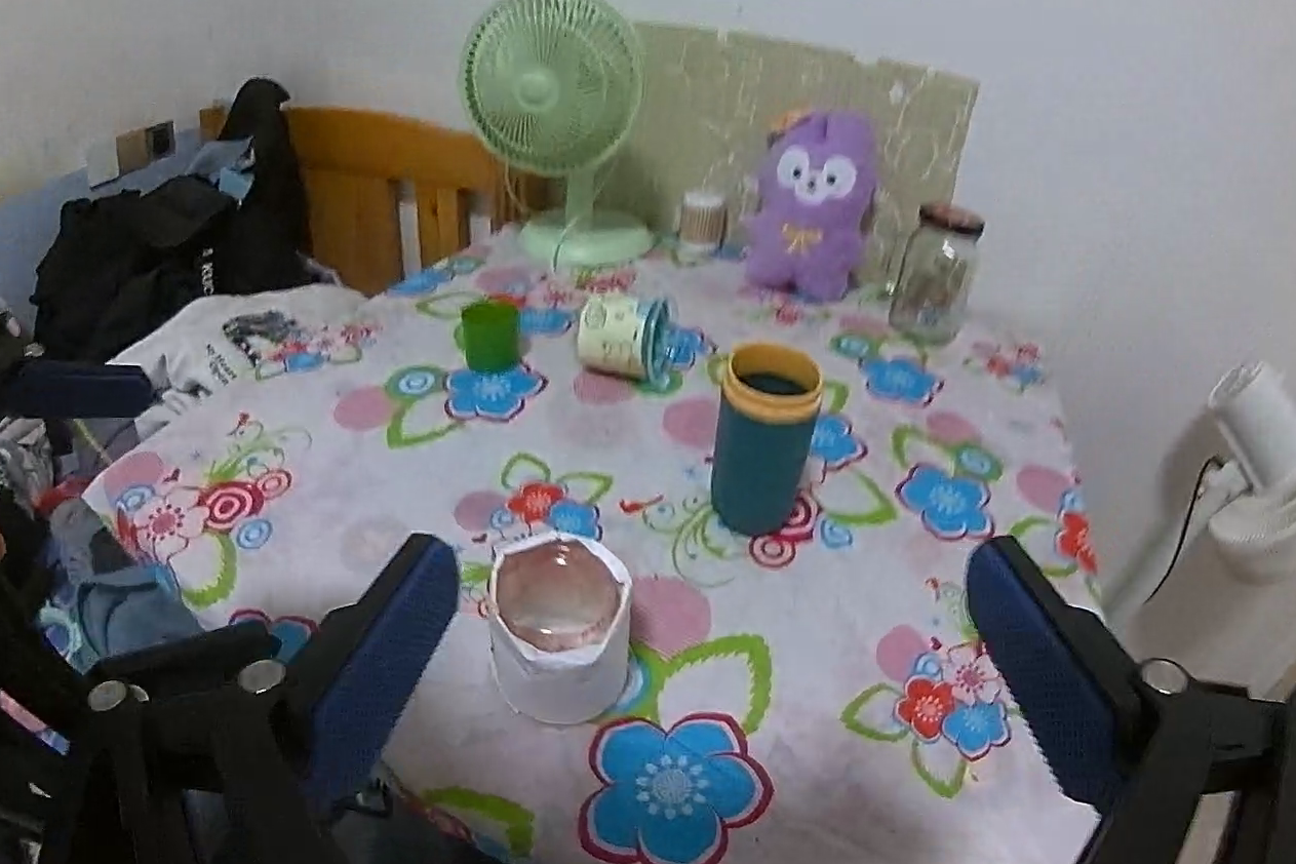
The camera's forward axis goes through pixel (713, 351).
Question: Relative to the camera, where is the green fan? Axes are x right, y down, z forward; units are inches.
Answer: [-6.5, -12.2, 23.1]

Question: Output the position of the small green cup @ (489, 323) relative to the camera: x, y, z in inches, axes x right, y down, z forward.
Answer: [-7.7, -1.4, 21.1]

Question: Express the location of the purple plush toy relative to the camera as a 3D vector in inches, with the axes being x right, y down, z forward.
Answer: [4.9, -8.9, 27.3]

